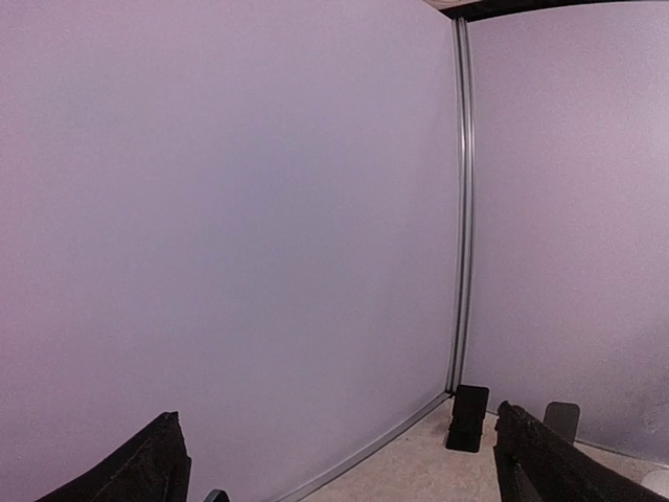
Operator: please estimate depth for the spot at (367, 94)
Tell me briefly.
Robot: The camera sees the spot at (367, 94) at a depth of 58.7 centimeters.
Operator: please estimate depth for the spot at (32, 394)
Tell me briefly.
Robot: The camera sees the spot at (32, 394) at a depth of 28.9 centimeters.
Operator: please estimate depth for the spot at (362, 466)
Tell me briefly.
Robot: The camera sees the spot at (362, 466) at a depth of 62.2 centimeters.
